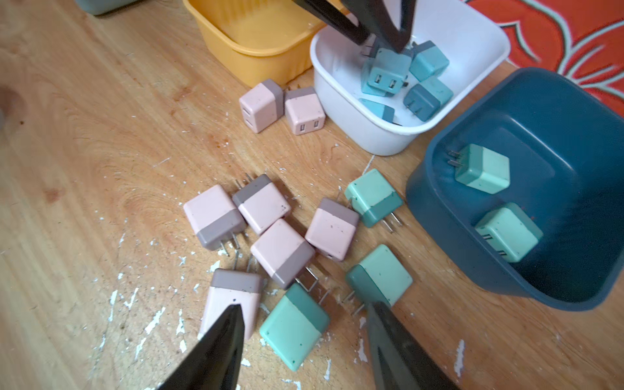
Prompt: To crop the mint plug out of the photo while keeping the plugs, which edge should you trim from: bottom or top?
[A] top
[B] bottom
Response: [B] bottom

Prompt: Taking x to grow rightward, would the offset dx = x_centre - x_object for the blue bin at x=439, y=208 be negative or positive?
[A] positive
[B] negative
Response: [B] negative

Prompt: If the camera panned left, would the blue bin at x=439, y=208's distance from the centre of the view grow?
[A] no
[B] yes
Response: [B] yes

